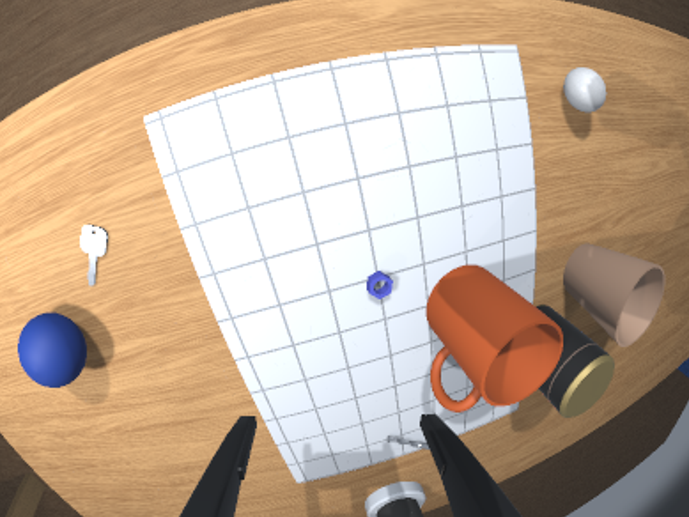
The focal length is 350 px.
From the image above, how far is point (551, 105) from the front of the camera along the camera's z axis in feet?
0.900

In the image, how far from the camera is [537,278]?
33.9 centimetres

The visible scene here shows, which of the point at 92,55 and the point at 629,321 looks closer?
the point at 629,321

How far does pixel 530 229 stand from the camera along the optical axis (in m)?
0.313

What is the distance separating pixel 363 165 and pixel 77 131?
0.225 metres

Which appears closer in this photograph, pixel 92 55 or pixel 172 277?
pixel 172 277

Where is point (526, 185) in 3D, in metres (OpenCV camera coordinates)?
(0.171, -0.070, 0.296)

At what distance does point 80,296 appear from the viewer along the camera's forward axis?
24.5 centimetres

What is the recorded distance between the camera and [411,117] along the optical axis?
0.255 meters

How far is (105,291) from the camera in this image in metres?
0.249

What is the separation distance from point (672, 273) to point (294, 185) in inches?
24.37

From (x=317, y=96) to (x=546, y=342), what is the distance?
260mm

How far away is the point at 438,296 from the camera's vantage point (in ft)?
0.985

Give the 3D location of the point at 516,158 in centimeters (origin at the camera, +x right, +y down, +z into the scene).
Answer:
(15.6, -9.1, 28.4)

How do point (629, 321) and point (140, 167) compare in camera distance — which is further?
point (629, 321)

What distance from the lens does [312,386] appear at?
1.064 feet

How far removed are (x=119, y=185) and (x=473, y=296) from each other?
28.8 centimetres
